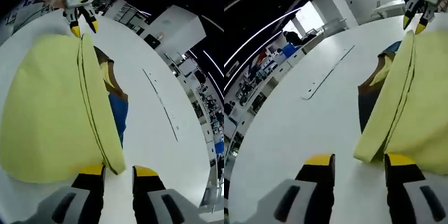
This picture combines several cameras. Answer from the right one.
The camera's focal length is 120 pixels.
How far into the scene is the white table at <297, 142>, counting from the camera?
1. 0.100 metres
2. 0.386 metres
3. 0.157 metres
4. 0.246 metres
4. 0.246 metres
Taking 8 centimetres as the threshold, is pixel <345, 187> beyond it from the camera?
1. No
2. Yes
2. Yes
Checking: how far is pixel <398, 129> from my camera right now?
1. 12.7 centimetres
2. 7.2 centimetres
1. 12.7 centimetres
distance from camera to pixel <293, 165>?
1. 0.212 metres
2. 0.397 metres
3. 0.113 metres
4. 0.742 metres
1. 0.212 metres
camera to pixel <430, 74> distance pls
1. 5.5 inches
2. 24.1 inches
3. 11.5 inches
1. 5.5 inches
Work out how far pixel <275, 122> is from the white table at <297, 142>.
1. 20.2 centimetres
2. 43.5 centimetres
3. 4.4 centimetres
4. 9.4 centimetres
1. 20.2 centimetres
